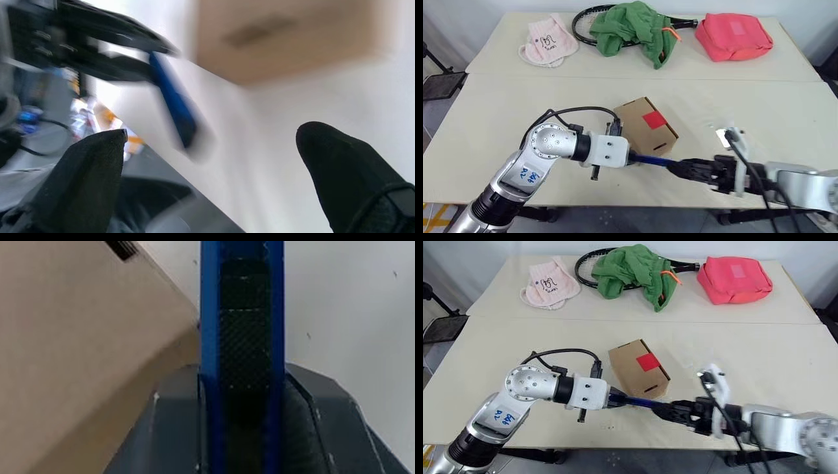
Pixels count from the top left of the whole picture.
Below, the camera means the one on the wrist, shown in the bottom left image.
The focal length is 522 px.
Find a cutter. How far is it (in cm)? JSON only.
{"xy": [241, 283], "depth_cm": 9.0}
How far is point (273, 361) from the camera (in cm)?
8.9
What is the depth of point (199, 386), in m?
0.09
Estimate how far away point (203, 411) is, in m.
0.08
